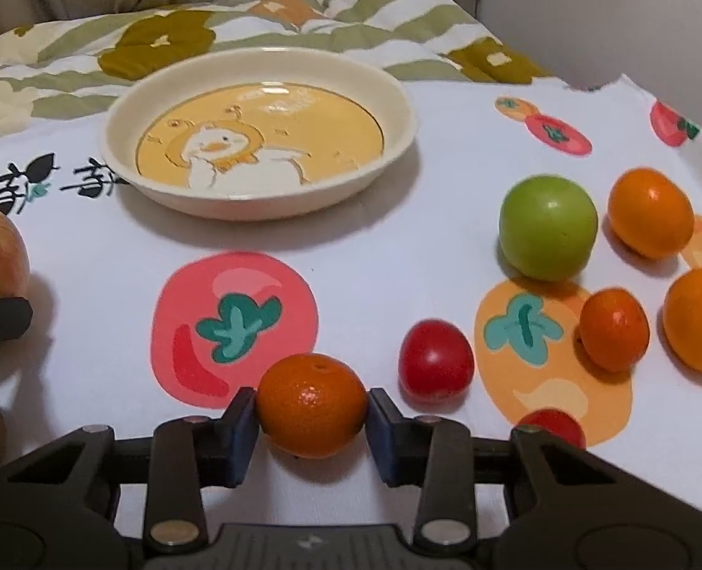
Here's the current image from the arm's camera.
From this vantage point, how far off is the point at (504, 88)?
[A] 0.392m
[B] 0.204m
[A]
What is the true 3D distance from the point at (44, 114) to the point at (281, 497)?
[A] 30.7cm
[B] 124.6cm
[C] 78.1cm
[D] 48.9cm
[C]
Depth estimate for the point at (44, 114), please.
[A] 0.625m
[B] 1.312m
[A]
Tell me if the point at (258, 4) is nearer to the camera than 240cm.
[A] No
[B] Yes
[B]
